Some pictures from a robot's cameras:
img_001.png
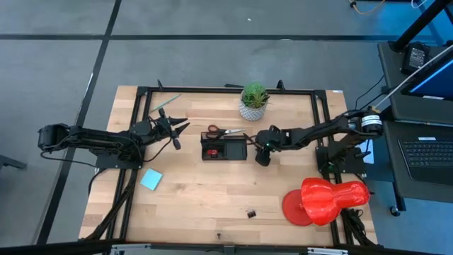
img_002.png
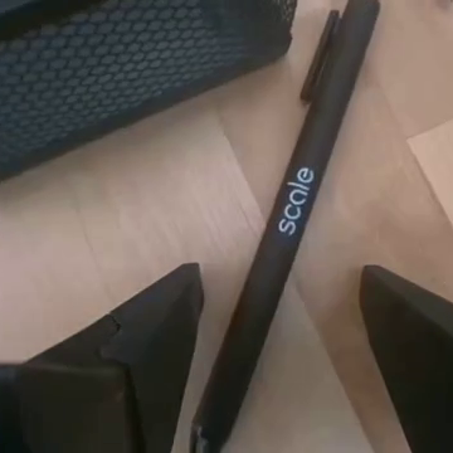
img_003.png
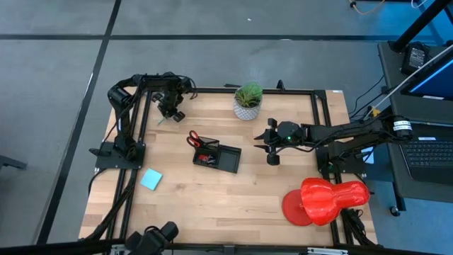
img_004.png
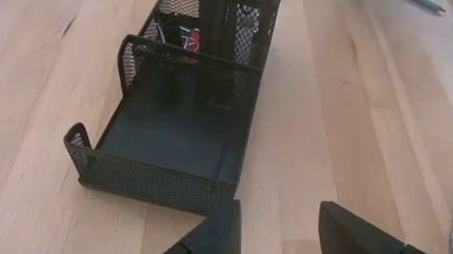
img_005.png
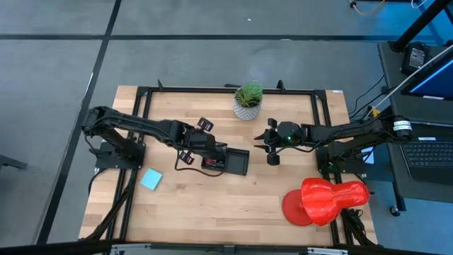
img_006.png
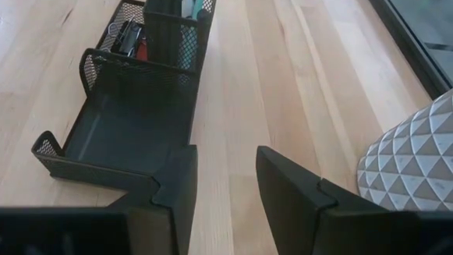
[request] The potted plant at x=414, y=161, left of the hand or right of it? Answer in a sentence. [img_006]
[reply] Relative to the gripper, the potted plant at x=414, y=161 is on the right.
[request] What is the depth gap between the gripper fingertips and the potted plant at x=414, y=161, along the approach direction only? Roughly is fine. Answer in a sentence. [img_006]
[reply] Measured along the approach axis, the fingertips are short of the potted plant at x=414, y=161 by 70 mm.
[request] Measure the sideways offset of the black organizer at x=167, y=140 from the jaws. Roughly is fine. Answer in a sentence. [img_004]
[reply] The left/right gap between the gripper fingers and the black organizer at x=167, y=140 measures 72 mm to the left.
